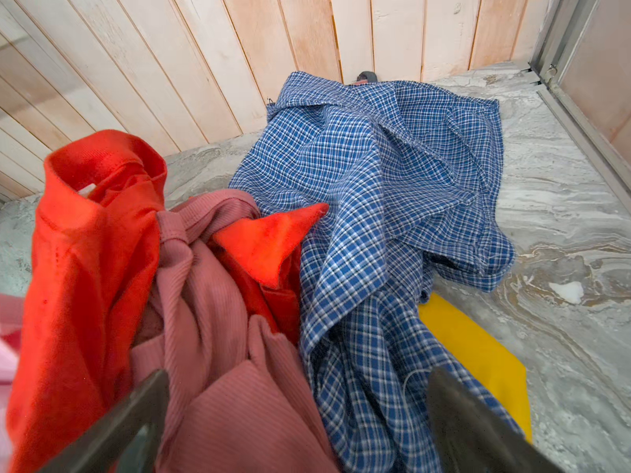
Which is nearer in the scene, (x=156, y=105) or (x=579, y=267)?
(x=579, y=267)

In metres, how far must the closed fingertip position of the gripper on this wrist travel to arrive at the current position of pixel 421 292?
0.139

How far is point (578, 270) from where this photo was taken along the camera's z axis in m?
0.239

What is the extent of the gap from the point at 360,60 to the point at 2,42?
1.831ft

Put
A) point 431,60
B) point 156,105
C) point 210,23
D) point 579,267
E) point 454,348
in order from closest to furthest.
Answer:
1. point 454,348
2. point 579,267
3. point 210,23
4. point 431,60
5. point 156,105

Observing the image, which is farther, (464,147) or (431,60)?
(431,60)

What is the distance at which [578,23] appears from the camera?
0.344 m

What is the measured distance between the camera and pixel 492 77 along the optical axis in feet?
1.235

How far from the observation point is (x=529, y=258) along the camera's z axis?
0.829 feet

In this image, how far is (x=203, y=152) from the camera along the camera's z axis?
0.476 m

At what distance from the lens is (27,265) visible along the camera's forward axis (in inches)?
17.89

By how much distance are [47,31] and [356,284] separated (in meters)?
0.574

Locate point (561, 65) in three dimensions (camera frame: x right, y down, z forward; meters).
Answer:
(0.331, -0.217, 0.380)

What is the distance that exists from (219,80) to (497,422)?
19.71 inches

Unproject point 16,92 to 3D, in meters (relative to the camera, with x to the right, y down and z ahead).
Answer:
(-0.538, -0.244, 0.432)

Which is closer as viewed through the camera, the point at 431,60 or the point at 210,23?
the point at 210,23

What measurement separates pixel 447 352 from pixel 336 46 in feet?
1.334

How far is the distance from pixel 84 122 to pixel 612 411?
2.541 ft

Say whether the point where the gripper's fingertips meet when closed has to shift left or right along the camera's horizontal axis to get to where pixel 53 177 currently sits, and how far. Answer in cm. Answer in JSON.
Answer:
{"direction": "left", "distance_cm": 12.1}

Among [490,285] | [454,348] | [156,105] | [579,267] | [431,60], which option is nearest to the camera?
[454,348]

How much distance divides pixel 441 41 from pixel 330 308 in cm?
42.2

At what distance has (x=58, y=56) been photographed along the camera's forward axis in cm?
39.1

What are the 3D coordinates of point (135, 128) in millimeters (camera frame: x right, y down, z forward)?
(-353, -199, 490)

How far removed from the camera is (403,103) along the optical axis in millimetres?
330

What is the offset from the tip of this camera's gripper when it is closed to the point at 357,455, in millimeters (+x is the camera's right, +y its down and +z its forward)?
(27, 44, 29)

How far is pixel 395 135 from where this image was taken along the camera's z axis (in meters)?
0.244

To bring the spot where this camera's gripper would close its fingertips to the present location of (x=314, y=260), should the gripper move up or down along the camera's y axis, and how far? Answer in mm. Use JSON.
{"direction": "up", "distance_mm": 35}
